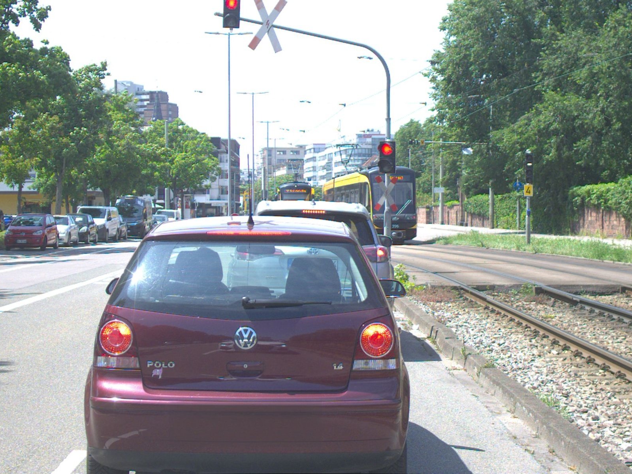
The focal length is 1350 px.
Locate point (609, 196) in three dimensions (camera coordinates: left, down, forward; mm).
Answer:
(-13714, -1906, 63467)

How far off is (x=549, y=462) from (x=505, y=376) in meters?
3.34

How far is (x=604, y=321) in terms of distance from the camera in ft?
63.2

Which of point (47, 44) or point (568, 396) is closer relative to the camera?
point (568, 396)

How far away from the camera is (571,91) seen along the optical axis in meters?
68.3

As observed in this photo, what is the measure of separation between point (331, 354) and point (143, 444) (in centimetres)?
97

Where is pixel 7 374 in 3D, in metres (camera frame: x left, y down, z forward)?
(2.83, 1.25, 12.38)

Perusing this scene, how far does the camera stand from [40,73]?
162ft

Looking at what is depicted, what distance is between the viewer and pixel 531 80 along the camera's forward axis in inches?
2856

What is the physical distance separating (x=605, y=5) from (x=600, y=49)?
2.33 metres

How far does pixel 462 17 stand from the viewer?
78.0 m

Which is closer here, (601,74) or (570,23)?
(601,74)

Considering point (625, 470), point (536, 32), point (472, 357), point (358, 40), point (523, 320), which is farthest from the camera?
point (536, 32)

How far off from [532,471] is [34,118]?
57506 mm

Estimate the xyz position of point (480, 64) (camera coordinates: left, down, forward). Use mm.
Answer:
(-9226, -9606, 75933)

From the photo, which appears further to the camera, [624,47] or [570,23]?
[570,23]

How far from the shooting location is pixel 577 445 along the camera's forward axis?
27.8ft

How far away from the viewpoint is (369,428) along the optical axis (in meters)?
6.32

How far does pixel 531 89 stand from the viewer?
72376mm

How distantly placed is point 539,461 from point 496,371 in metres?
3.81

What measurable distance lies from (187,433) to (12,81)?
45.0 meters

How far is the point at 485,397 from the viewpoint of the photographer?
452 inches

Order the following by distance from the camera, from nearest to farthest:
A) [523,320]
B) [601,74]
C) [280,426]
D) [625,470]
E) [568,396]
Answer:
[280,426] < [625,470] < [568,396] < [523,320] < [601,74]
